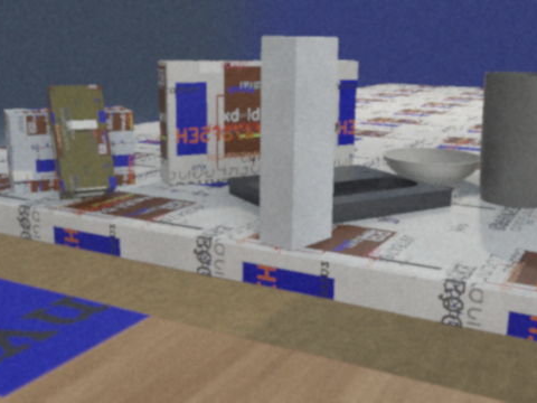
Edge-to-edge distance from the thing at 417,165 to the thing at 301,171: 18.9 cm
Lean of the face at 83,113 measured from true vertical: 29 deg
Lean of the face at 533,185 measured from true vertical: 4 deg
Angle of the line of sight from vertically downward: 76 deg
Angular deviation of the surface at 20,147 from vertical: 0 deg
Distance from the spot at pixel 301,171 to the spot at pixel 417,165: 23.2 cm
